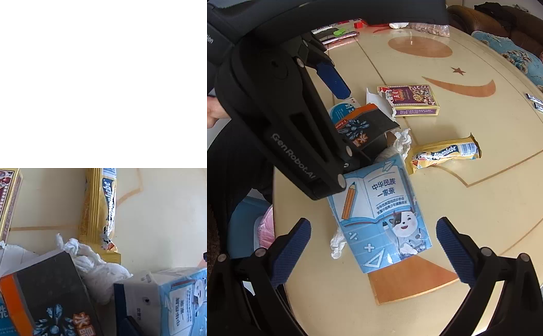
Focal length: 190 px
The black-and-orange box at (x=60, y=317) appears at a camera distance of 10.8cm.
By my estimate, the yellow candy wrapper at (x=101, y=202) is 14.5cm from the camera.
Along the camera's viewing axis, the spot at pixel (x=116, y=302) is 12.6cm out.
The spot at pixel (x=1, y=183) lies at roughly 13.2cm from the camera.
Between the spot at pixel (x=160, y=279) and the spot at pixel (x=11, y=267), the nearer to the camera turns out to be the spot at pixel (x=160, y=279).
From the lens, the spot at pixel (x=39, y=302) is about 10.5cm away.
The scene depth at the spot at pixel (x=145, y=225) is 18.0cm.
